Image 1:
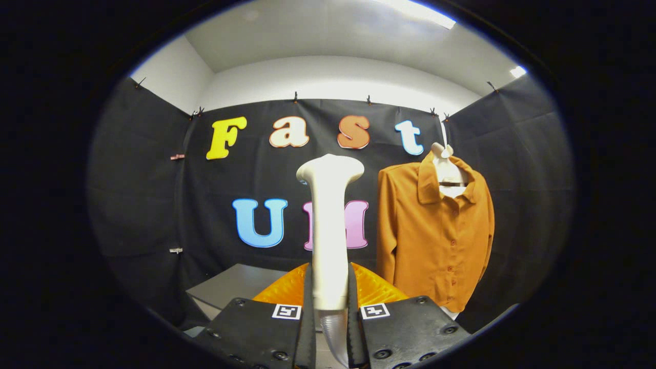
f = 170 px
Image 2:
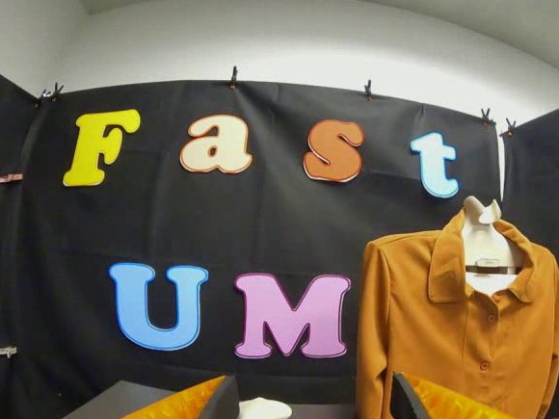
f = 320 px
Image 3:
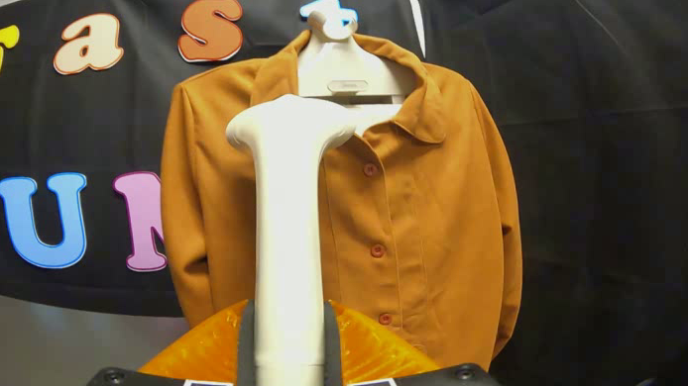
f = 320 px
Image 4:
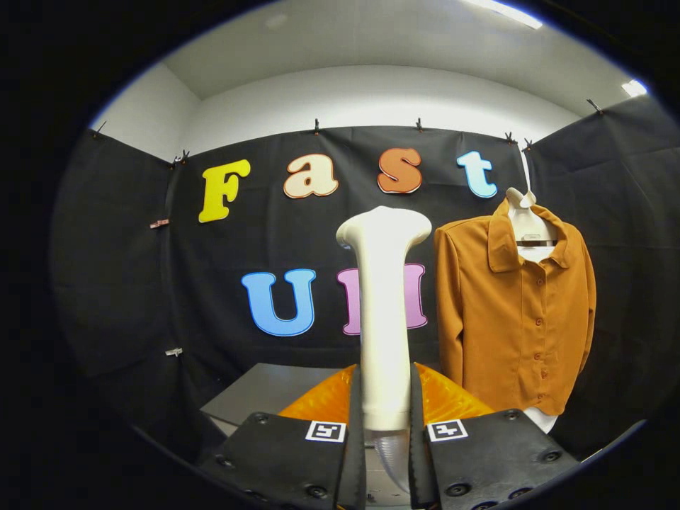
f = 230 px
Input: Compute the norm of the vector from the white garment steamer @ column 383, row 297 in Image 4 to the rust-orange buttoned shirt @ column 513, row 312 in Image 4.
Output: About 35.9 centimetres
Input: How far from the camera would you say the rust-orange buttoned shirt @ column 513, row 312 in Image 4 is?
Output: About 32.9 centimetres
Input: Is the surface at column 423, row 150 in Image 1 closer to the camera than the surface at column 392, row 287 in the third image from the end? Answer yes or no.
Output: No
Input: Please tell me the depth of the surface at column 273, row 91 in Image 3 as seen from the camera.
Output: About 30.3 centimetres
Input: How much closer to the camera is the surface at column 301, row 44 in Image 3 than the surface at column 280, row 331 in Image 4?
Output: 55.7 centimetres
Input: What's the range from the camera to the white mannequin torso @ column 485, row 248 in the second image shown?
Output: About 41.6 centimetres
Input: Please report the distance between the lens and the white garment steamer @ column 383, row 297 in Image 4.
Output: About 13.6 centimetres
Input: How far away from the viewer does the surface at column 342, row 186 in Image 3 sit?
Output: About 33.1 centimetres
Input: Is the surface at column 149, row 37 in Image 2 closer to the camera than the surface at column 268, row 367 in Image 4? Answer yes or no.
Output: No
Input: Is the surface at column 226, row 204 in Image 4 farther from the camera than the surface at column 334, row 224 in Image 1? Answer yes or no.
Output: Yes
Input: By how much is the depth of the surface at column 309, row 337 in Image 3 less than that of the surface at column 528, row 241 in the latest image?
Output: 23.8 centimetres
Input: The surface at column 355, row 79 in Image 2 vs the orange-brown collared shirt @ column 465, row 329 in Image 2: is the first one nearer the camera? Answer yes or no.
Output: No
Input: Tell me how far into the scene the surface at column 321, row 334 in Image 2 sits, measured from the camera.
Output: About 88.1 centimetres
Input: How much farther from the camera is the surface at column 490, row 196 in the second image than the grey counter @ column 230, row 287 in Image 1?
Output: 70.7 centimetres
